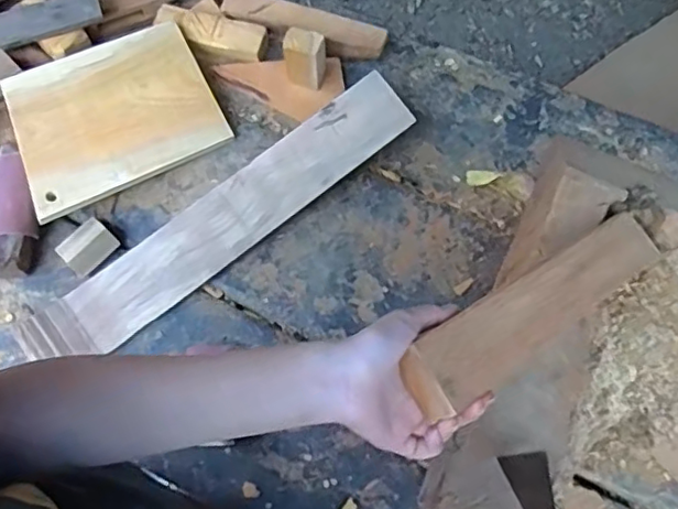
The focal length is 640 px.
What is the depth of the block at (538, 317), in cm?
50.3
